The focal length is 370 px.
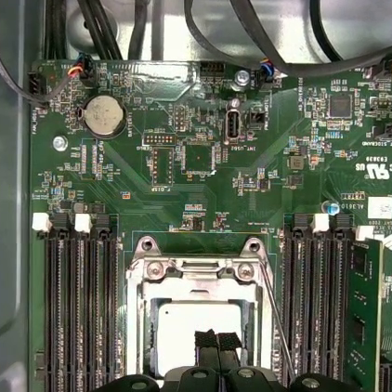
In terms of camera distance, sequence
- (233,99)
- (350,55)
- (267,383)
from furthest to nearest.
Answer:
(350,55) > (233,99) > (267,383)

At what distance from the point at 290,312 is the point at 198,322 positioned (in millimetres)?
49

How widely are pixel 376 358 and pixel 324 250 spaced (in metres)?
0.054

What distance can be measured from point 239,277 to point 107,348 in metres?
0.079

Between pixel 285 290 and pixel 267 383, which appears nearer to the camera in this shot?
pixel 267 383

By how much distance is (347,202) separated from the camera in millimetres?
193

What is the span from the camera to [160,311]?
0.603 feet

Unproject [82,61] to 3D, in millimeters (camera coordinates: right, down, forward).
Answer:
(-54, -64, 175)

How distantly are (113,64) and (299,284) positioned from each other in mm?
150

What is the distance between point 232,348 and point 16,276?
0.384ft

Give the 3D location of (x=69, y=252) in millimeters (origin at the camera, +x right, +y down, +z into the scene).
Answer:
(-66, 29, 189)

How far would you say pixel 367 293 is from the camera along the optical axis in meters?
0.168

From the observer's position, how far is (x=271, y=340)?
0.628ft

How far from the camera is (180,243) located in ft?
0.632

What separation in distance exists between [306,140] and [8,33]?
0.156 m

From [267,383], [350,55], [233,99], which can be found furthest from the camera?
[350,55]

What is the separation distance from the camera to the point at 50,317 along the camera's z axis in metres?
0.190

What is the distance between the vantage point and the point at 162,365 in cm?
18.4

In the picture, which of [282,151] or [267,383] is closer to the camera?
[267,383]

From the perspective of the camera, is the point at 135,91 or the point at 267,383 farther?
the point at 135,91

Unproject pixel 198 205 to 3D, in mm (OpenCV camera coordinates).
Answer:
(1, 5, 193)

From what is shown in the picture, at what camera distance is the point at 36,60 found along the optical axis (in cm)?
19.9

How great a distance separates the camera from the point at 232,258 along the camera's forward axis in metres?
0.188
